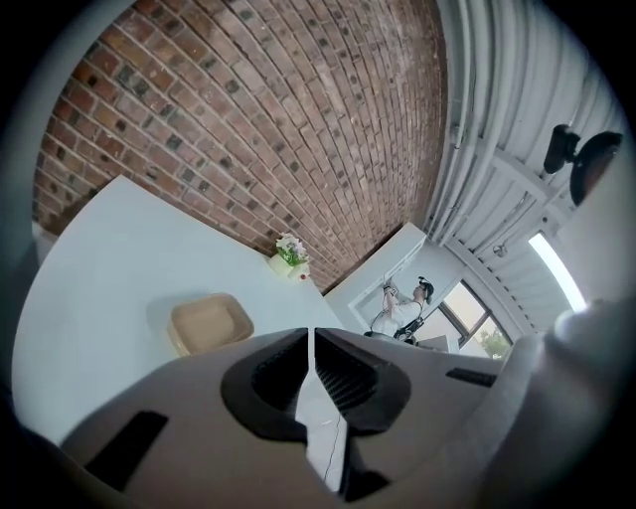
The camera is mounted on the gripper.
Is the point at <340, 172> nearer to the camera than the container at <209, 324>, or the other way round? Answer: container at <209, 324>
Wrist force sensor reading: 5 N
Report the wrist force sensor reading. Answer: The wrist force sensor reads 5 N.
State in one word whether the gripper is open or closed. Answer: Closed
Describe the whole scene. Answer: A wide-angle wrist view shows a white table beside a brick wall, with a shallow tan tray and a small pot of flowers on it. The gripper's dark fingers are at the bottom of the view. In the background, a person wearing headgear stands near a window under a white ceiling with pipes and a bright light.
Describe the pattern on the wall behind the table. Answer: Reddish-brown bricks with pale mortar lines
